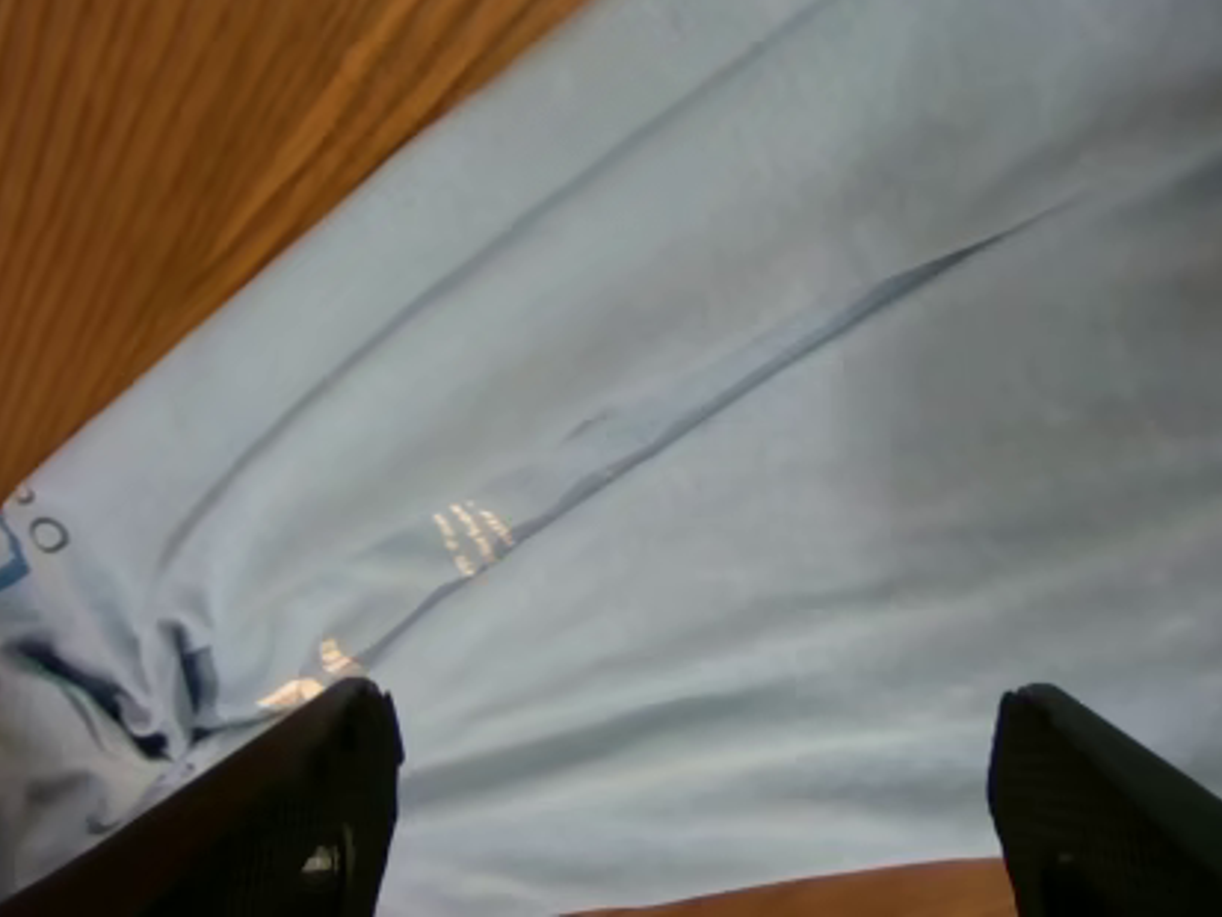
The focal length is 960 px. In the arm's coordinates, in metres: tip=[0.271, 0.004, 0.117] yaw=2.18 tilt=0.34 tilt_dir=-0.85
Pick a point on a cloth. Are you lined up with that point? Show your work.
Cloth: pixel (986, 320)
Going straight down, the gripper lands at: (897, 295)
Error right in the picture ≈ 0.019 m
Error up in the picture ≈ -0.002 m
Picture right, in the arm's axes = (cos(yaw), sin(yaw)) = (cos(2.18), sin(2.18)) = (-0.572, 0.820)
Picture up, in the arm's axes = (-sin(yaw), cos(yaw)) = (-0.820, -0.572)
Move = error right * picture right + error up * picture up = 0.019 * (-0.572, 0.820) + (-0.002) * (-0.820, -0.572) = (-0.009, 0.017) m
New position = tip + move = (0.271, 0.004) + (-0.009, 0.017) = (0.262, 0.021) m
Distance to move = sqrt((-0.009)^2 + 0.017^2) = 0.019 m
Lined up (within 0.02 m)? 0.019 < 0.02, so yes
